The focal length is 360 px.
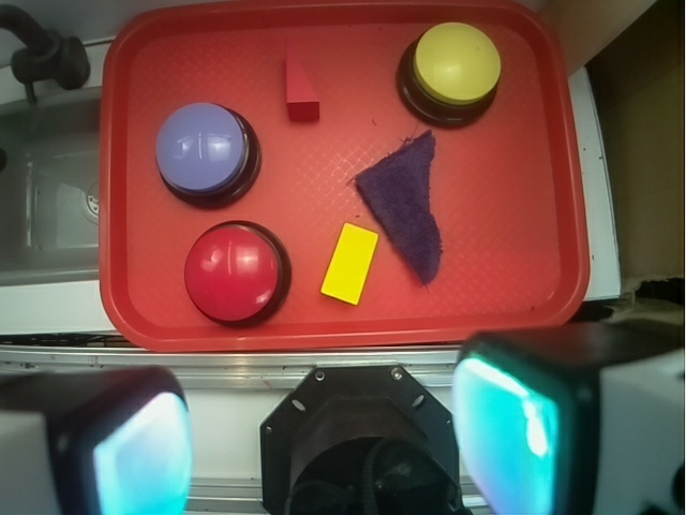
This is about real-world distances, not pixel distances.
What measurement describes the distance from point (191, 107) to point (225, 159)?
0.171ft

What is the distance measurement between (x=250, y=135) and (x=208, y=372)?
19.6 cm

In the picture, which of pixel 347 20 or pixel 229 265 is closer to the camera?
pixel 229 265

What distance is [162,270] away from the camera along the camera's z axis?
0.959ft

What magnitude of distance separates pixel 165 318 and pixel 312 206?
0.503ft

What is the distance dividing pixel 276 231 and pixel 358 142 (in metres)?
0.10

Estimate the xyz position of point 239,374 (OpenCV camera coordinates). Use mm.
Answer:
(-70, 91, 286)

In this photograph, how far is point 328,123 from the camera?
0.30m

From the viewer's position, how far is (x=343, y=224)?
29.5cm

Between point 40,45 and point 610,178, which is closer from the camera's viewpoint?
point 40,45

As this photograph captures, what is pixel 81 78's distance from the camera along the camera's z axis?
0.986ft

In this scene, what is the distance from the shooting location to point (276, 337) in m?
0.28

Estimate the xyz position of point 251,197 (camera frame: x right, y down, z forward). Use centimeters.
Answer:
(-6.3, -5.4, 29.7)

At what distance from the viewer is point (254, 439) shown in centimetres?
28.3

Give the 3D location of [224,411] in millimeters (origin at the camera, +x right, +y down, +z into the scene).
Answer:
(-83, 121, 285)

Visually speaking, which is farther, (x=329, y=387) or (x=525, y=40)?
(x=525, y=40)

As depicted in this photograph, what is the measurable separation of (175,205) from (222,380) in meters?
0.15

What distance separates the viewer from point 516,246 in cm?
30.0

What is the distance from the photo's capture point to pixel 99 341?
29.0cm

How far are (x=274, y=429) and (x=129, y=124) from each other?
28.2 centimetres

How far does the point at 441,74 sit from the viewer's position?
0.27 meters
